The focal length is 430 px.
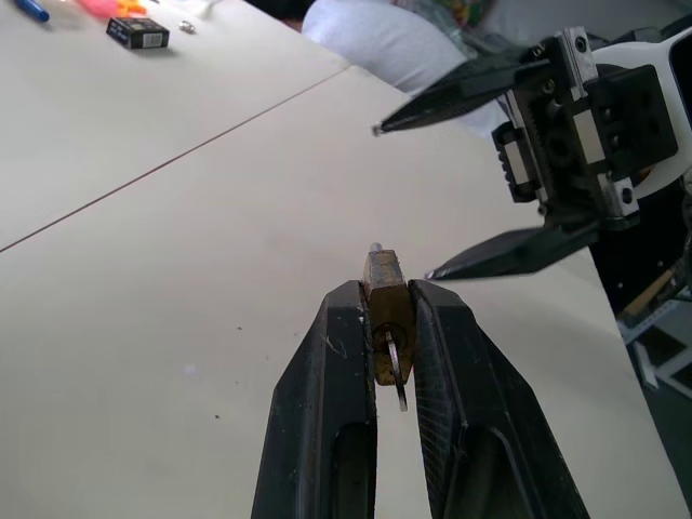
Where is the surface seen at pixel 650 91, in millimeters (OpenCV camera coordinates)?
(108, -60, 149)

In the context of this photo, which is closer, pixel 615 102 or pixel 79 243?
pixel 615 102

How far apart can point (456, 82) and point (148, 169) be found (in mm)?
204

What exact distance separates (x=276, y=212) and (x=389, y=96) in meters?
0.386

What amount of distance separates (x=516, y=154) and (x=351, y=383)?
15.0 cm

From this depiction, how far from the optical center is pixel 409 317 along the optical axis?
0.094 m

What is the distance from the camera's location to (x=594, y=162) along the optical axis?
0.156 m

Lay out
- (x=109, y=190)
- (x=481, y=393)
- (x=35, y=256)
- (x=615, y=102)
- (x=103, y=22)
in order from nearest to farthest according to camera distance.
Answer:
(x=481, y=393) → (x=615, y=102) → (x=35, y=256) → (x=109, y=190) → (x=103, y=22)

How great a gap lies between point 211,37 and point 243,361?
41.9 cm

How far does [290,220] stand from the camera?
292mm

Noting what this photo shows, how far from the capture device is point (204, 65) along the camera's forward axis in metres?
0.415

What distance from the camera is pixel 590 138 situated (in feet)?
0.503

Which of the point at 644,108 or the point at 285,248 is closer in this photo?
the point at 644,108

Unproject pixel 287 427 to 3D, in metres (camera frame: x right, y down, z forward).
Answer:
(-0.009, 0.024, 0.062)

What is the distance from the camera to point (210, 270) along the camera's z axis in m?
0.230

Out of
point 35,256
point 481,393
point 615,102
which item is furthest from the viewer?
point 35,256

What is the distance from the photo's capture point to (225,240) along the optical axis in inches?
9.87

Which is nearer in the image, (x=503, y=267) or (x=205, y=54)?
(x=503, y=267)

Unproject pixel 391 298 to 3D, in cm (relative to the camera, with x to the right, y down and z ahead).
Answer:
(1.0, 0.8, 9.4)

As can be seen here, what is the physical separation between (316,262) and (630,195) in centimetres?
17.1

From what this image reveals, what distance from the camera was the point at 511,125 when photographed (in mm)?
177

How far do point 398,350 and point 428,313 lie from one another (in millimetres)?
18

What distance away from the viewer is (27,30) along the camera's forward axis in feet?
1.061
